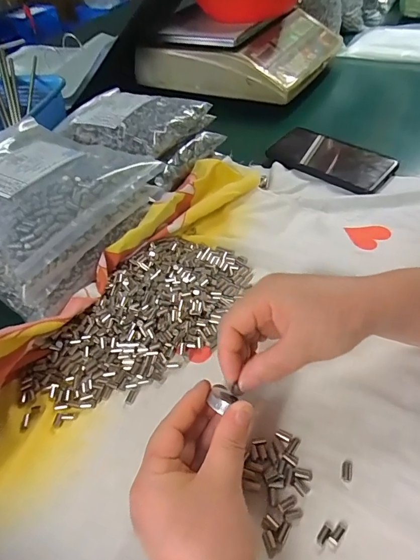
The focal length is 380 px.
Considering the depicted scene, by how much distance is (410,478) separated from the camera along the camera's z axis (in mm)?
257

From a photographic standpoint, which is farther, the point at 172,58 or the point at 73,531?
the point at 172,58

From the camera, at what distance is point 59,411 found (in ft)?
1.046

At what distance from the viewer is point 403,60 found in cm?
73.5

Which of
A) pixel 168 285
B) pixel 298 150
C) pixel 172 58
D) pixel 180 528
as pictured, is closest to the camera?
pixel 180 528

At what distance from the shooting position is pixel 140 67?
28.74 inches

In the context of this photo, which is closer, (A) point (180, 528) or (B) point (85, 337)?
(A) point (180, 528)

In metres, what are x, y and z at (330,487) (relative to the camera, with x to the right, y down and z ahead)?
(0.082, 0.141, 0.258)

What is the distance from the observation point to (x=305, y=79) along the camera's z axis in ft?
2.182

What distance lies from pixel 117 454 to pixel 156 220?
0.774ft

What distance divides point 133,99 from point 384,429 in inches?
18.29

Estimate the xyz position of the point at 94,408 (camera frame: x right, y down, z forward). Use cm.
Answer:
(-9.7, 10.8, 31.9)

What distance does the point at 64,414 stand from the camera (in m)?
0.317

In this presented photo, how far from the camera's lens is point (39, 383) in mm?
338

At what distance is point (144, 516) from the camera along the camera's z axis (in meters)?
0.205

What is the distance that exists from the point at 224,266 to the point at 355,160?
0.242 metres

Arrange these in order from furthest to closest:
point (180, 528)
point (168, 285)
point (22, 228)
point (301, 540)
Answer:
1. point (168, 285)
2. point (22, 228)
3. point (301, 540)
4. point (180, 528)

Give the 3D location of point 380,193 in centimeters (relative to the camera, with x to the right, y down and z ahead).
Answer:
(20.5, -10.4, 45.7)

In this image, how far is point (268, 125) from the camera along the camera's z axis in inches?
28.57

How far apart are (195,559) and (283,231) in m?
0.325

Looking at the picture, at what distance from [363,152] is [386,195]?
88mm

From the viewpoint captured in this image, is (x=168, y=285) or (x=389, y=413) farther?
(x=168, y=285)

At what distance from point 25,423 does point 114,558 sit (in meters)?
0.134
